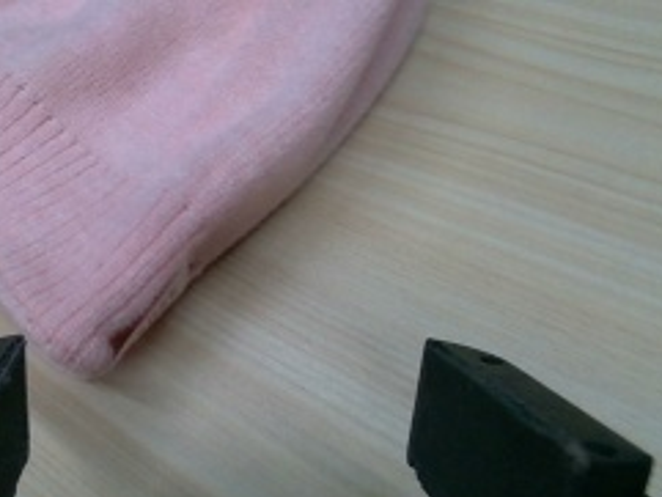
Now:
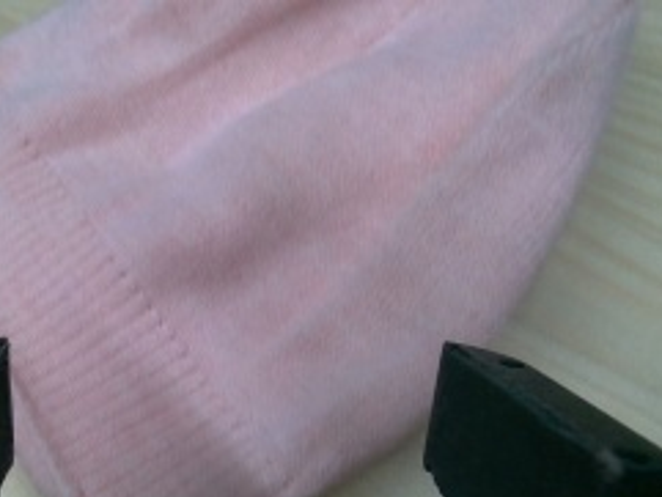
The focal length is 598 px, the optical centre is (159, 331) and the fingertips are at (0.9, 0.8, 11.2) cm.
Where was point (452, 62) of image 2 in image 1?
out of view
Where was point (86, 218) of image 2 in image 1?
out of view
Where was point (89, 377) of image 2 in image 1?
out of view
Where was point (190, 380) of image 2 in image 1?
[93, 172]
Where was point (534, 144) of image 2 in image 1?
out of view
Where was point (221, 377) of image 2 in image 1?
[121, 164]
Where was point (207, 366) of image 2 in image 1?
[109, 159]
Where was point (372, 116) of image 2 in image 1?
out of view
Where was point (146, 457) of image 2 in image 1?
[54, 226]
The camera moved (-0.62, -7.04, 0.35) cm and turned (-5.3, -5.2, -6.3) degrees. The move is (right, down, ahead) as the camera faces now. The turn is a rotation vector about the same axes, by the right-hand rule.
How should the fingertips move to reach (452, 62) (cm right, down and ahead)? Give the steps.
Same point in image 1: out of view, so can't triangulate
Estimated depth ~ 16.1 cm
Right of the camera = (x - centre x) * depth / focal length = (452 - 159) * 16.1 / 598 = 7.9 cm
Down from the camera = (y - centre y) * depth / focal length = (62 - 331) * 16.1 / 598 = -7.2 cm
From the fingertips = (right, down, depth) - fingertips = (7.9, -7.2, 16.1) - (0.9, 0.8, 11.2) = (7.0, -8.0, 4.9) cm
Would closing now pinch that exact spot? no
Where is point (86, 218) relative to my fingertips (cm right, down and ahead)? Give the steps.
Same point in image 1: out of view, so can't triangulate
Estimated depth ~ 17.0 cm
Right of the camera = (x - centre x) * depth / focal length = (86 - 159) * 17.0 / 598 = -2.1 cm
Down from the camera = (y - centre y) * depth / focal length = (218 - 331) * 17.0 / 598 = -3.2 cm
From the fingertips = (right, down, depth) - fingertips = (-2.1, -3.2, 17.0) - (0.9, 0.8, 11.2) = (-3.0, -4.0, 5.8) cm
Would closing now pinch that exact spot? no
